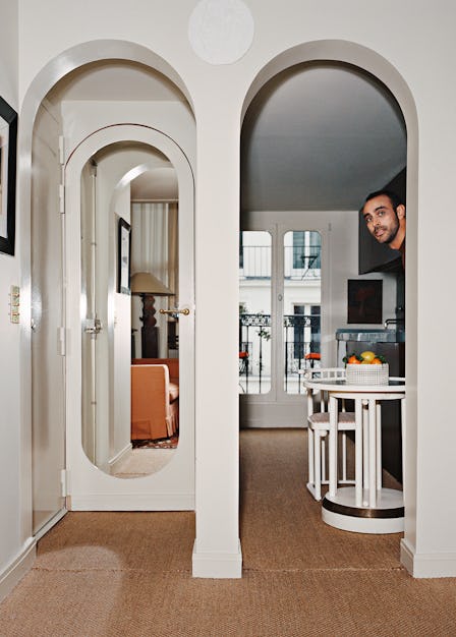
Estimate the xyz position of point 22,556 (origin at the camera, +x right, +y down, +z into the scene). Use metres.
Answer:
(-0.88, 1.02, 2.86)

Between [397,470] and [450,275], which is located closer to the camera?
[450,275]

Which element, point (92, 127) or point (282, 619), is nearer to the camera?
point (282, 619)

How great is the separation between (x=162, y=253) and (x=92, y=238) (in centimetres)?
43

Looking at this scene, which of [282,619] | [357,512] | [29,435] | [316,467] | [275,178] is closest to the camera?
[282,619]

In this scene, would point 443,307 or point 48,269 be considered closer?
point 443,307

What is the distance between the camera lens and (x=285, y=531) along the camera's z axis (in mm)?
3525

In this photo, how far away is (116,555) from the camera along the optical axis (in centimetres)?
314

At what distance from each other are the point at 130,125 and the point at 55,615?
2700 millimetres

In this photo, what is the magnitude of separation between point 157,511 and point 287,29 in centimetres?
268

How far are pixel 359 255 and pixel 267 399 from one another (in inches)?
75.6

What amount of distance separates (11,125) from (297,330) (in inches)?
204

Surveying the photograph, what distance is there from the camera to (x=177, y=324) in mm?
3979

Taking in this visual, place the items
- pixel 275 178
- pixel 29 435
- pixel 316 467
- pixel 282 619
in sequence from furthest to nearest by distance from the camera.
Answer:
1. pixel 275 178
2. pixel 316 467
3. pixel 29 435
4. pixel 282 619

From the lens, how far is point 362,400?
3836 millimetres

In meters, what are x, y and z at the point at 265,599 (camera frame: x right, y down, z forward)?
(0.15, 1.11, 2.63)

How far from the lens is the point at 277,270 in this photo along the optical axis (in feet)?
24.8

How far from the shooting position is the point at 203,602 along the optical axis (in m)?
2.59

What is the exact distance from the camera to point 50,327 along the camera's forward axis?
3.60 meters

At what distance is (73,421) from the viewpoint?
388cm

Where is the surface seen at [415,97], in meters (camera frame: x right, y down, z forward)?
(0.81, -0.95, 2.85)

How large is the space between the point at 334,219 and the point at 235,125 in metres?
4.90

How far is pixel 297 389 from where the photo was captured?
7590 millimetres
